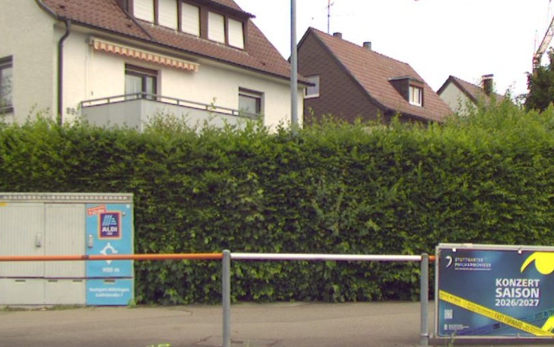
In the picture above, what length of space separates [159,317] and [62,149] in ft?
9.91

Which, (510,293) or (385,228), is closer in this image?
(510,293)

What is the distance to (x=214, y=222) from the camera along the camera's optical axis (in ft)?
33.6

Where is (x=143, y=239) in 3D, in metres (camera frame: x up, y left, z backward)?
(-0.96, 2.00, -10.21)

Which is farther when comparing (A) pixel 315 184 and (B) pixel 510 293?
(A) pixel 315 184

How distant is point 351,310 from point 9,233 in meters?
5.07

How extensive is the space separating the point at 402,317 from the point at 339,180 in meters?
2.37

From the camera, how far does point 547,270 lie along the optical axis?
723cm

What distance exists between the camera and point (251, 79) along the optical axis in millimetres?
23683

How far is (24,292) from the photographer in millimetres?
9902

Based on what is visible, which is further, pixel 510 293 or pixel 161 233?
pixel 161 233

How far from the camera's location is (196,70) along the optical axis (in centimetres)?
2149

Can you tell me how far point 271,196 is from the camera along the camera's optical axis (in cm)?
1033

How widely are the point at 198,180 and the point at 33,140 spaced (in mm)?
2506

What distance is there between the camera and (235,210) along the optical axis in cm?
1025

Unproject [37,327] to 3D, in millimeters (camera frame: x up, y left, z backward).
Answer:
(-1740, 2814, -7919)

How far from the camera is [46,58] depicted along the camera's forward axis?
58.4 ft

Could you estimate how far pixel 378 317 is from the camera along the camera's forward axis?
8660 mm

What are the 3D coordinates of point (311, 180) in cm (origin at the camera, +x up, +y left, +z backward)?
(-10, -51, -1034)

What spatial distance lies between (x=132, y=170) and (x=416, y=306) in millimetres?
4581

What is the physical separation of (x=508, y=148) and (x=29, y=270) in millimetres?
7477
